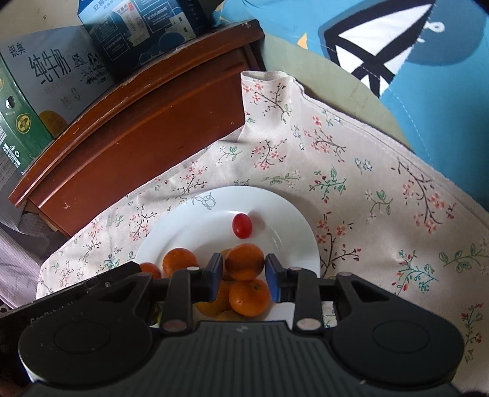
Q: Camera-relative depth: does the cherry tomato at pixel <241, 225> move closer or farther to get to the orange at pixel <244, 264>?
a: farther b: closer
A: b: closer
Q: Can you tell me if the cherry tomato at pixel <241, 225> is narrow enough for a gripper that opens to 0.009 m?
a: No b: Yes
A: a: No
